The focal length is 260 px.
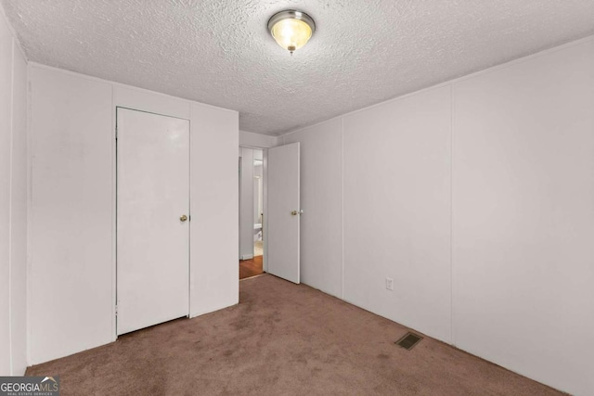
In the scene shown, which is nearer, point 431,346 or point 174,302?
point 431,346

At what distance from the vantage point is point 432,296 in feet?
8.00

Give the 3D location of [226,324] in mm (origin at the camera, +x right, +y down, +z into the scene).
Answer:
(-726, 1307, 2664)

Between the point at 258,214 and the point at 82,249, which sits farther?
the point at 258,214

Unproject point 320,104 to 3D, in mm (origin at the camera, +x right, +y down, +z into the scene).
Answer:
(269, -1064, 2920)

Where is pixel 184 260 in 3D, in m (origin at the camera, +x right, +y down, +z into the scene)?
(-1.21, 0.67, 2.75)

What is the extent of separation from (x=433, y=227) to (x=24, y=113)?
137 inches

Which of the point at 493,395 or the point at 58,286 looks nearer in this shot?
the point at 493,395

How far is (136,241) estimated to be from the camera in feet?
8.11

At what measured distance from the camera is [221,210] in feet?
9.91

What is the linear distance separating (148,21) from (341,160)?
93.0 inches

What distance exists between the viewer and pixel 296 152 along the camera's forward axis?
149 inches

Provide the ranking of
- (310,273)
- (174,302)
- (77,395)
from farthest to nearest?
(310,273) > (174,302) > (77,395)

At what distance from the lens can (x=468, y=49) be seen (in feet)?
6.01

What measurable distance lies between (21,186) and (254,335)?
85.7 inches

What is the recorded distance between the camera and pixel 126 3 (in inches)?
54.1

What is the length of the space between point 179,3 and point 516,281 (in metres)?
2.90

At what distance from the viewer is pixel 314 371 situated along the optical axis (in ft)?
6.39

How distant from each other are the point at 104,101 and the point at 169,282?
1819 millimetres

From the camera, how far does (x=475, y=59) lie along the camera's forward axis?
6.46 feet

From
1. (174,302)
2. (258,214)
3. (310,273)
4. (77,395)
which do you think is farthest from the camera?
(258,214)

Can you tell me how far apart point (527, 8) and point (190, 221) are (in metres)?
3.08

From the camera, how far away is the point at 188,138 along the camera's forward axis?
2773 mm
